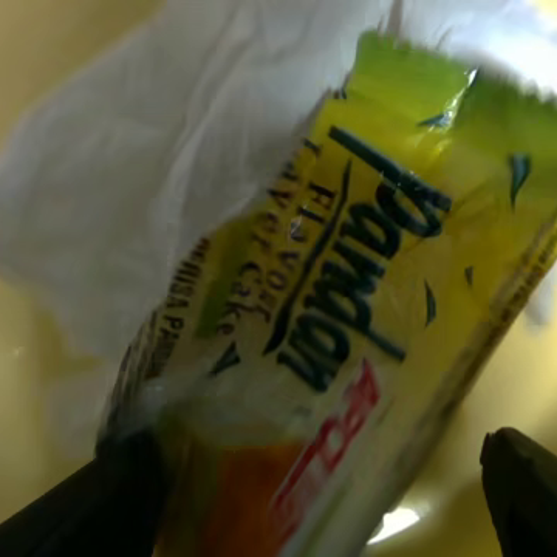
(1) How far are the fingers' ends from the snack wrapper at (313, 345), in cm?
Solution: 3.0 centimeters
